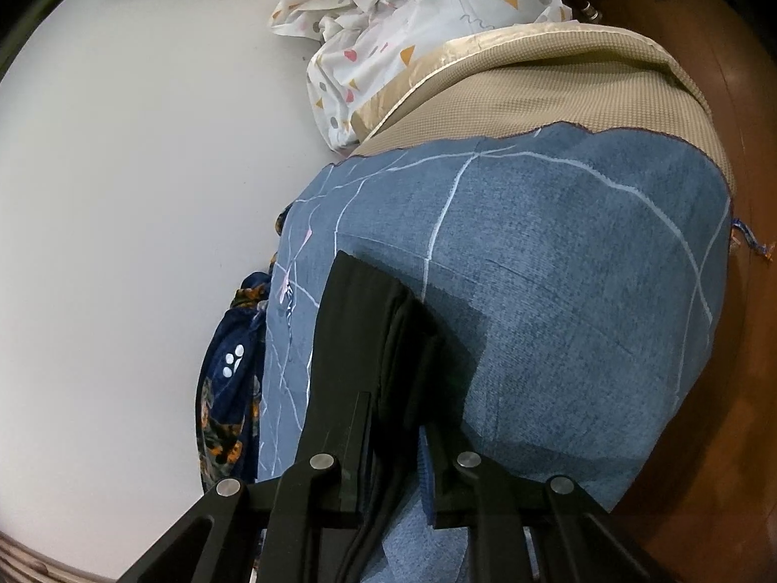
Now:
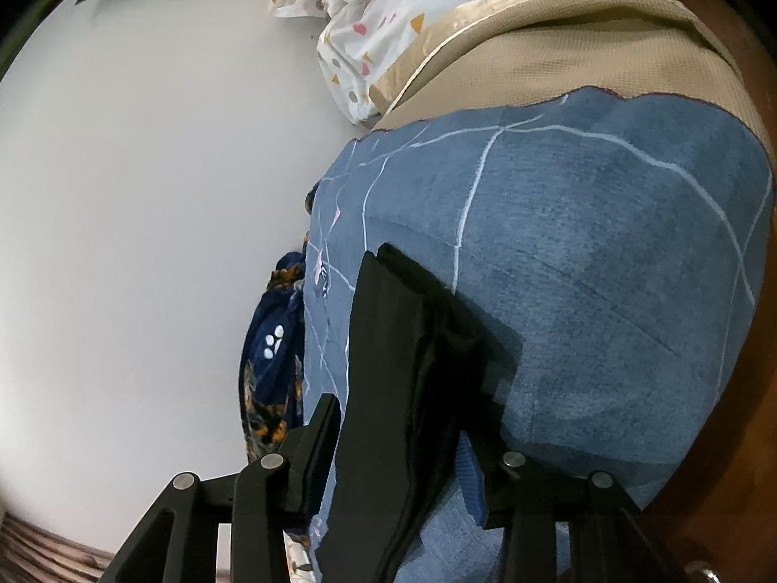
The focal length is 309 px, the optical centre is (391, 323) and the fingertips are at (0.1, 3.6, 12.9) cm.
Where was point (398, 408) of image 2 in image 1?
[364, 411]
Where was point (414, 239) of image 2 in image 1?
[386, 253]
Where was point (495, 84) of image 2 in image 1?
[475, 117]
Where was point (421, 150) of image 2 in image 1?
[399, 173]
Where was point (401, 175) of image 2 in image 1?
[378, 195]
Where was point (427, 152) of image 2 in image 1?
[404, 174]
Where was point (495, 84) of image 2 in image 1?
[475, 118]
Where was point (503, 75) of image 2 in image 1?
[483, 109]
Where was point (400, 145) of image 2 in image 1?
[377, 170]
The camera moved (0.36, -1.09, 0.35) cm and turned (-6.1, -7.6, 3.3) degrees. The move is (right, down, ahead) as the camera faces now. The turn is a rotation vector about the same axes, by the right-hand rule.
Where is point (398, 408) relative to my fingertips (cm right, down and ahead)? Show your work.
Same point in image 1: (364, 411)
Lens distortion: small
Without the rotation = (364, 411) rotated by (6.1, 7.6, -3.3) degrees = (409, 376)
Parallax in y = 376 - 408 = -32 px
Pixels from centre = 376 - 323 = 53 px
Depth = (focal length × move down - pixels from centre × move ahead) / parallax = (309 × (-1.09) - 53 × 0.35) / (-32) = (-336.81 - 18.55) / (-32) = -355.36 / (-32) = 11.1 cm
Right of the camera ≈ 0.3 cm
Down from the camera ≈ 3.2 cm
Offset = (right, down, depth) - fingertips = (0.3, 3.2, 11.1) - (0.1, 3.6, 12.9) = (0.2, -0.4, -1.8) cm
Between the fingers? yes
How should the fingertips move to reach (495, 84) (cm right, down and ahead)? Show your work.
Same point in image 1: (475, 117)
Lens distortion: too large to triangulate
Depth ≈ 17.8 cm
Right of the camera ≈ 8.2 cm
Down from the camera ≈ -18.8 cm
Offset = (right, down, depth) - fingertips = (8.2, -18.8, 17.8) - (0.1, 3.6, 12.9) = (8.1, -22.4, 4.9) cm
Between the fingers? no
